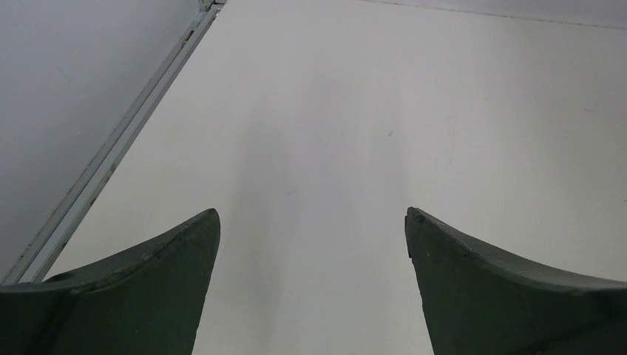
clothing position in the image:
Can't see any clothing.
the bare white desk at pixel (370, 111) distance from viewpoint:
12.9 inches.
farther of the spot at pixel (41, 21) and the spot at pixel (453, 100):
The spot at pixel (453, 100).
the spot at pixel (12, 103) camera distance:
9.9 inches.
